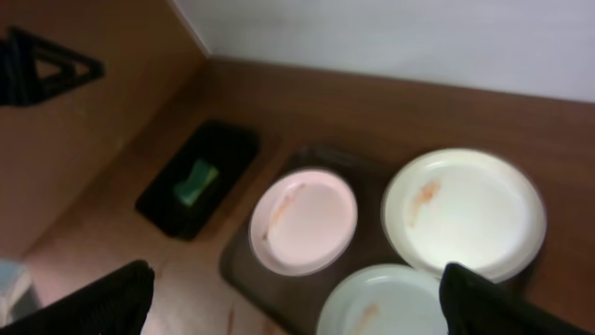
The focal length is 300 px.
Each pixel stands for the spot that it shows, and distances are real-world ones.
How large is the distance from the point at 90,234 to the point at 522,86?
37.45 inches

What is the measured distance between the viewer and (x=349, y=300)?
40.9cm

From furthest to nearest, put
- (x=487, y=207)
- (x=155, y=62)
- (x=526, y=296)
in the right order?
(x=155, y=62) > (x=487, y=207) > (x=526, y=296)

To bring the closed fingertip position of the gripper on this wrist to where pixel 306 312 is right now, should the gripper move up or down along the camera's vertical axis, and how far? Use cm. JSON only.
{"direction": "down", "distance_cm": 17.6}

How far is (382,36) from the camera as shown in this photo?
57.4 centimetres

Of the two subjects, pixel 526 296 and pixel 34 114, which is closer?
pixel 526 296

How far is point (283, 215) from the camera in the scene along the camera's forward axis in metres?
0.543

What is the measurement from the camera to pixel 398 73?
24.52 inches

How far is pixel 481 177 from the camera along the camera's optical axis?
0.423 m

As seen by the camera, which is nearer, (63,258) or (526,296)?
(526,296)

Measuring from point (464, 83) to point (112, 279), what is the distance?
24.44 inches

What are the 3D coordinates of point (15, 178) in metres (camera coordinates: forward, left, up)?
(0.741, 0.693, -0.029)

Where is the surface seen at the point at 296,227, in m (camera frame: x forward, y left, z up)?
(0.520, -0.002, -0.105)

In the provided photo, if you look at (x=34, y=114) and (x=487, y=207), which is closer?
(x=487, y=207)

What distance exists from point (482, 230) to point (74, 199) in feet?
3.217

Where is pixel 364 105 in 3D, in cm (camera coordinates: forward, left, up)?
(62.4, -14.5, 12.6)

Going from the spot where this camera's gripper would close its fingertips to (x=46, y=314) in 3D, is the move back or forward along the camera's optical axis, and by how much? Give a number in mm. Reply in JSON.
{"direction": "back", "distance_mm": 34}

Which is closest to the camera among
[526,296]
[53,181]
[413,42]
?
[526,296]

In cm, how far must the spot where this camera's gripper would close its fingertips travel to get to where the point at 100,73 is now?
33.7

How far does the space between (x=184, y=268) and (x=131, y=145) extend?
504 millimetres

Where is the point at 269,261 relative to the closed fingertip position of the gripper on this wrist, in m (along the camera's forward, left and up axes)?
(0.398, 0.042, -0.121)

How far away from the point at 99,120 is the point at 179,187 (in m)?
0.391

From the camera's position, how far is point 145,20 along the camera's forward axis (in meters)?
0.866

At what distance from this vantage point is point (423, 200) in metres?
0.447

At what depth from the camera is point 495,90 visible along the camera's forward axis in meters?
0.523

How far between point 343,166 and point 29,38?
1.475ft

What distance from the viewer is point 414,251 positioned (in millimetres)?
416
